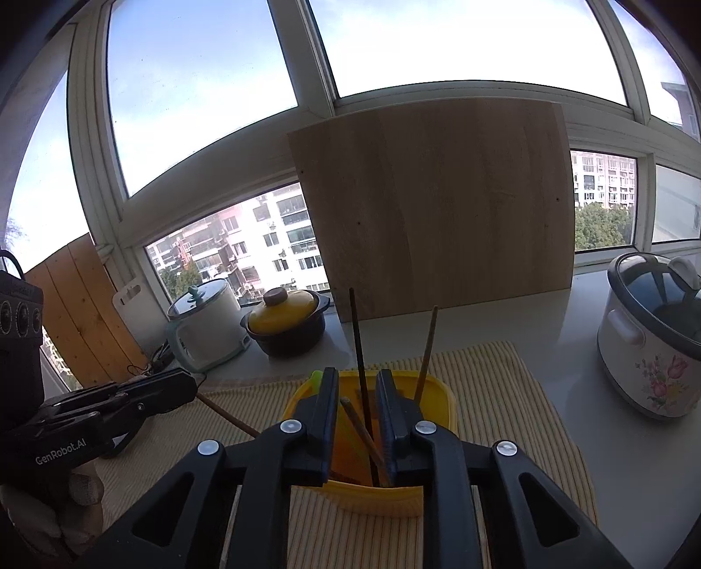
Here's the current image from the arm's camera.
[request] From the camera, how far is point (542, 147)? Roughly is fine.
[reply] Maybe 35 centimetres.
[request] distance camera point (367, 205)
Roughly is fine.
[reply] 47 centimetres.
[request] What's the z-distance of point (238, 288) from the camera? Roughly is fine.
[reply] Its depth is about 72 centimetres.
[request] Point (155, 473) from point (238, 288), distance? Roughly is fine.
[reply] Estimated: 54 centimetres.
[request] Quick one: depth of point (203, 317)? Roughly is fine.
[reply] 51 centimetres from the camera.
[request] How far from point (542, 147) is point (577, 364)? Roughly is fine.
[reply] Roughly 40 centimetres.
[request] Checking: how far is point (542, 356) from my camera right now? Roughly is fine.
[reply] It's 36 centimetres away.
